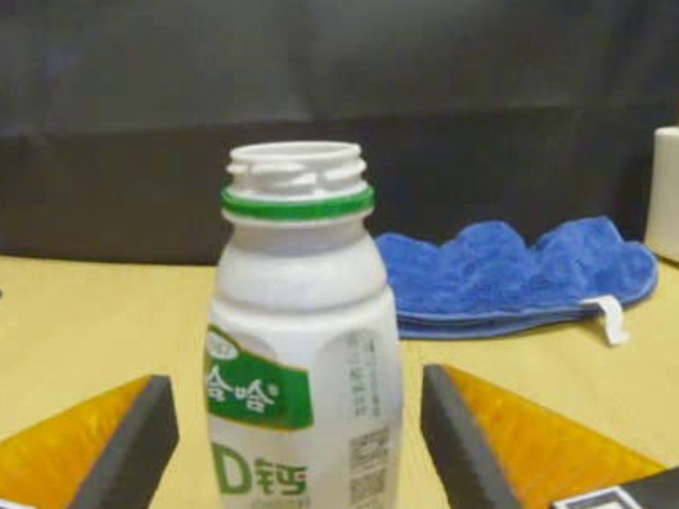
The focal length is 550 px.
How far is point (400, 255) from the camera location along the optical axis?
52.4 centimetres

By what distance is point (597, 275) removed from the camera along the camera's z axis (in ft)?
1.579

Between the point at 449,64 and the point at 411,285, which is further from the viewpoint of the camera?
the point at 449,64

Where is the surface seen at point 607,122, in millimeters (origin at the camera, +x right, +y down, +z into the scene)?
(340, -170, 598)

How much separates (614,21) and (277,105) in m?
0.441

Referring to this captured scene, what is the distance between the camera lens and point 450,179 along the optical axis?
2.003 ft

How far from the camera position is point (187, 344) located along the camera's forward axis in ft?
1.449

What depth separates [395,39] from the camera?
21.67 inches

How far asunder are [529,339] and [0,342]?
453 mm

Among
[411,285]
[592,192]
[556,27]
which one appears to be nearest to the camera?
[411,285]

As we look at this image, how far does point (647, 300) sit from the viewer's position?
48.4cm

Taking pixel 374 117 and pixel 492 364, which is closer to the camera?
pixel 492 364

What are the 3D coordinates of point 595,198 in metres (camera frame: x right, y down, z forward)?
(0.328, -0.067, 0.632)

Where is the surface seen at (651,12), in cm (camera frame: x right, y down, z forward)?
(42.0, -32.6, 55.0)

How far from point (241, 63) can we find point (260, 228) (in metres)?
0.493

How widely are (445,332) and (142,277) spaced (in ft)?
1.150

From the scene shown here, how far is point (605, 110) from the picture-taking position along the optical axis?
593mm

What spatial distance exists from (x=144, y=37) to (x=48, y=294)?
13.73 inches

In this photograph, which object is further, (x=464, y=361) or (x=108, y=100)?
(x=108, y=100)

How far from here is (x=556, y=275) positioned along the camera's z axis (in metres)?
0.468

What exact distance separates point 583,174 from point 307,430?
23.72 inches

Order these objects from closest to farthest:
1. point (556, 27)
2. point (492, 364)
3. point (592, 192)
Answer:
point (492, 364), point (556, 27), point (592, 192)

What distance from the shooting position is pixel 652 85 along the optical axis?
1.918 ft
